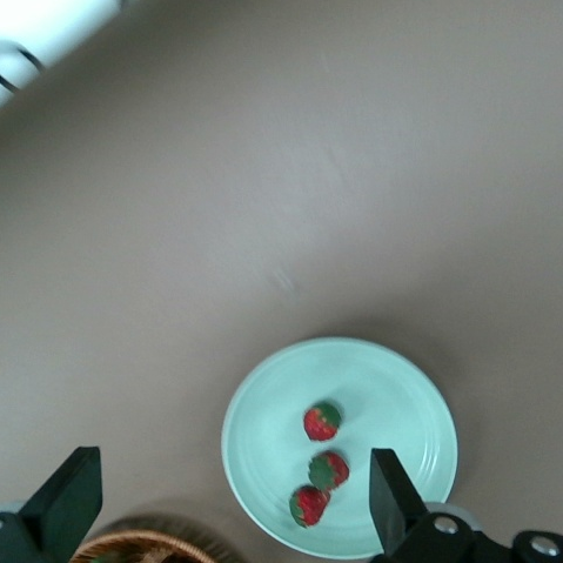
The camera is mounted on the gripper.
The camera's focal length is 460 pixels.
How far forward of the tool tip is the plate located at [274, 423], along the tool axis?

~24.1cm.

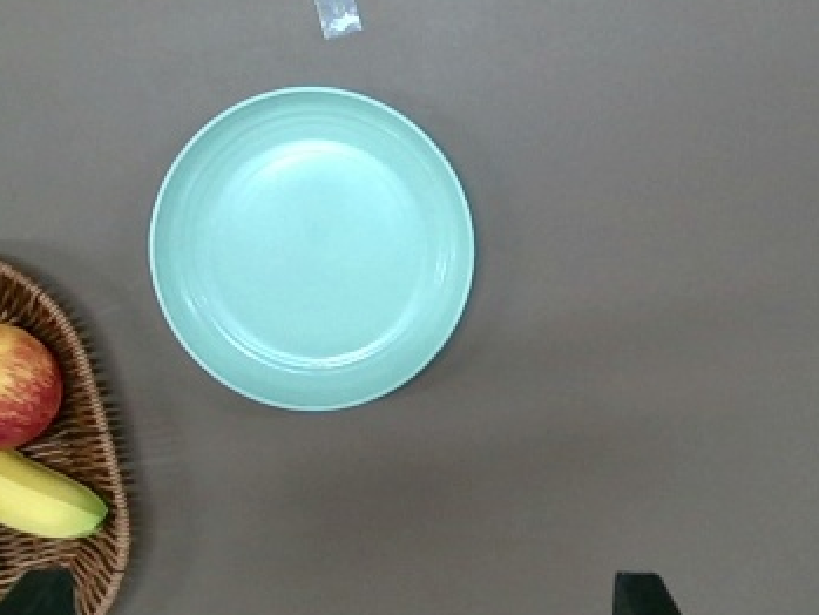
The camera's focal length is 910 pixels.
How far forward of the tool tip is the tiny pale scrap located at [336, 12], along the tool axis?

~41.4cm.

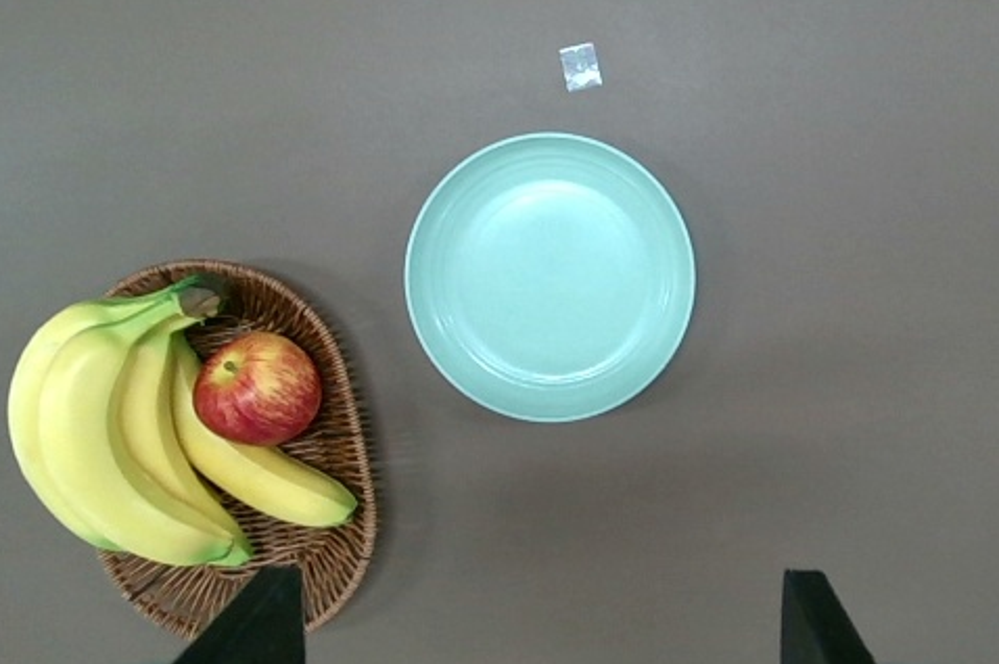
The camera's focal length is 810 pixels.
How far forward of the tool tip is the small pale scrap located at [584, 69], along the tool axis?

~41.3cm.

